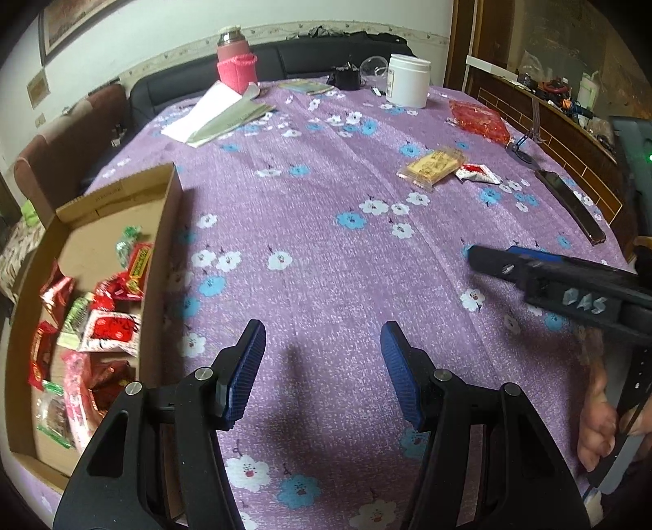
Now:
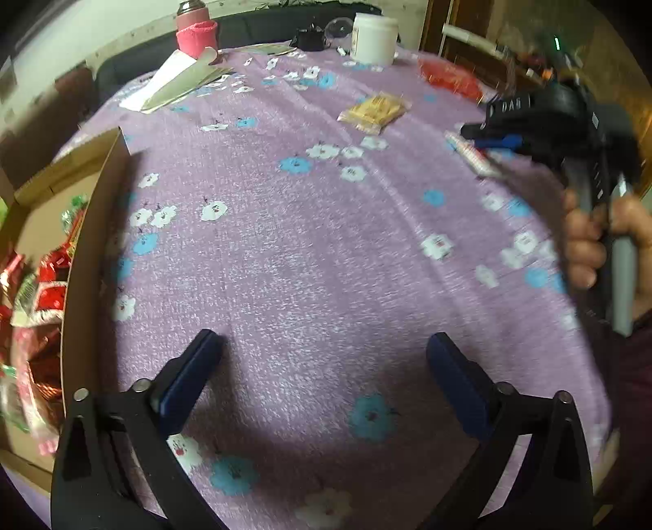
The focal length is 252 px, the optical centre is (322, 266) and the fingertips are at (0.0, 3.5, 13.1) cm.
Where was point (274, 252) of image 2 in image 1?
[339, 304]
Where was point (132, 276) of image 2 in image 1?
[200, 316]
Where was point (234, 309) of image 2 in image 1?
[306, 353]
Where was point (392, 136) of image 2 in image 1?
[435, 192]
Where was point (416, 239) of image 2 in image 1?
[456, 293]
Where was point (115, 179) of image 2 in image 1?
[172, 215]
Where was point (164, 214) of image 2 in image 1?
[229, 259]
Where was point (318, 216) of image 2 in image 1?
[375, 273]
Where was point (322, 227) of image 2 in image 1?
[378, 283]
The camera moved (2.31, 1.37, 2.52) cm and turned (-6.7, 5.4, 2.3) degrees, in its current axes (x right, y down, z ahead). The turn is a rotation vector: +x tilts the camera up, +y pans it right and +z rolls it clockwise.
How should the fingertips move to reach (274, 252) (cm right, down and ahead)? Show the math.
In image 1: (339, 304)
Lens distortion: small
Without the rotation = (339, 304) rotated by (6.7, -5.4, -2.3) degrees = (316, 274)
Shift in x = 316 - 274 = 42 px
Pixels from centre = 316 - 322 = -6 px
Depth = (focal length * move right - pixels from centre * move ahead) / shift = (252 * 2.31 - (-6) * 2.52) / 42 = (582.12 - (-15.12)) / 42 = 597.24 / 42 = 14.2 cm
Right of the camera = (x - centre x) * depth / focal length = (274 - 322) * 14.2 / 252 = -2.7 cm
Down from the camera = (y - centre y) * depth / focal length = (252 - 266) * 14.2 / 252 = -0.8 cm
From the fingertips = (right, down, depth) - fingertips = (-2.7, -0.8, 14.2) - (0.0, 3.5, 13.1) = (-2.7, -4.3, 1.1) cm
Between the fingers? no
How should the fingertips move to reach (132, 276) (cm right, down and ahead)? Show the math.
In image 1: (200, 316)
Lens distortion: too large to triangulate
Depth by eye ~ 12.6 cm
Right of the camera ~ -12.1 cm
Down from the camera ~ 0.7 cm
From the fingertips = (right, down, depth) - fingertips = (-12.1, 0.7, 12.6) - (0.0, 3.5, 13.1) = (-12.1, -2.8, -0.5) cm
Between the fingers? no
